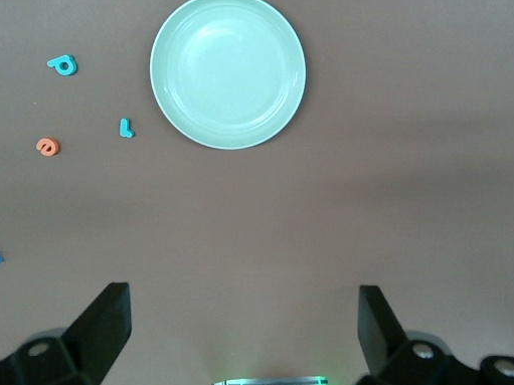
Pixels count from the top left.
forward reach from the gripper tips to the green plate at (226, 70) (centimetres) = 37.2
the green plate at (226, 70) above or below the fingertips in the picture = above
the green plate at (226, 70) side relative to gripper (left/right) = left
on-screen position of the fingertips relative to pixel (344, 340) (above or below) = above
